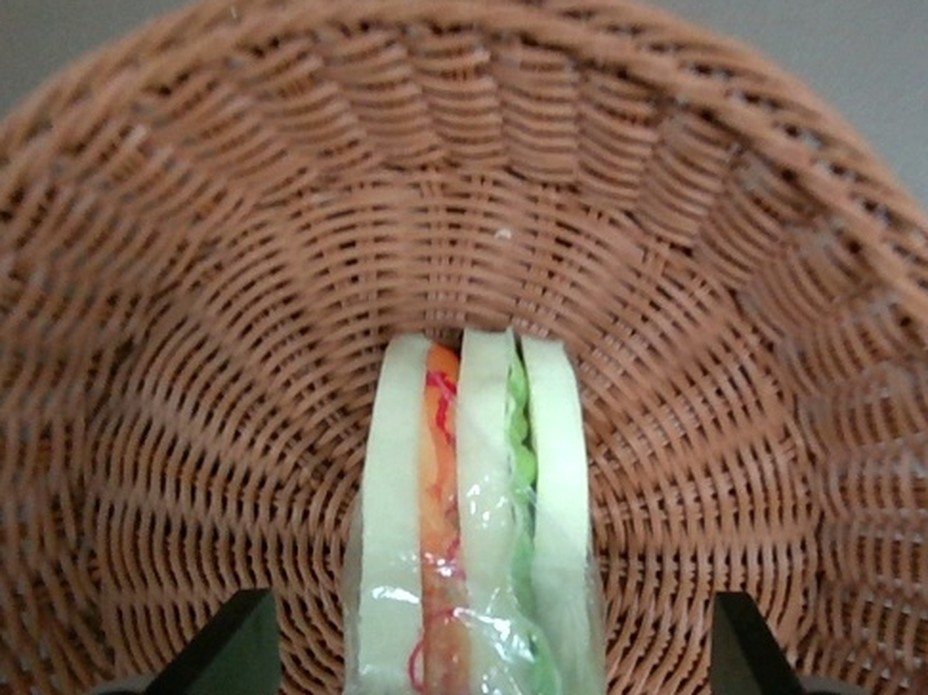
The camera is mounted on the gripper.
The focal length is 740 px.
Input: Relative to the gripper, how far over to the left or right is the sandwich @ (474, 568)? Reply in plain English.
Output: The lateral move that lines the hand up with the sandwich @ (474, 568) is 0.6 centimetres to the left.
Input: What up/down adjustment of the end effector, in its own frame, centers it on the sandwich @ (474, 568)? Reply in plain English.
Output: In the gripper's frame, the sandwich @ (474, 568) sits relative to its pointing line, up or down, at 0.7 centimetres up.
